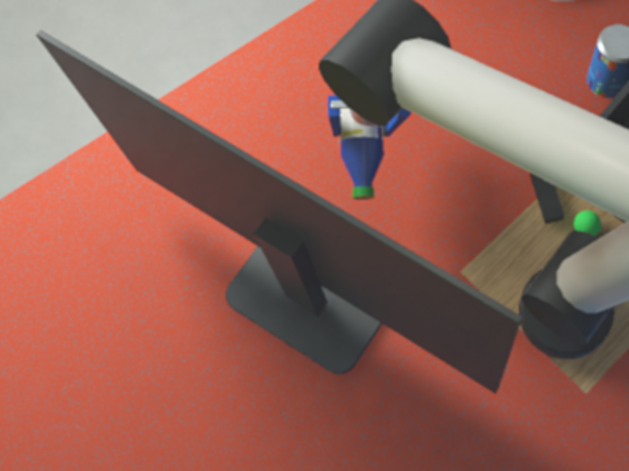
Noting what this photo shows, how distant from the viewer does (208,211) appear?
4.318 ft

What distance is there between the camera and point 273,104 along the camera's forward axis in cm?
148.5

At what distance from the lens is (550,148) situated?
0.850 metres

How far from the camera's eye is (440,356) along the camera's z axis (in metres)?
1.216

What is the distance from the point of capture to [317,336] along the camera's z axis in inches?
52.80

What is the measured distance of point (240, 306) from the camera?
1.370 meters

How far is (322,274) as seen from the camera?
1.219 metres
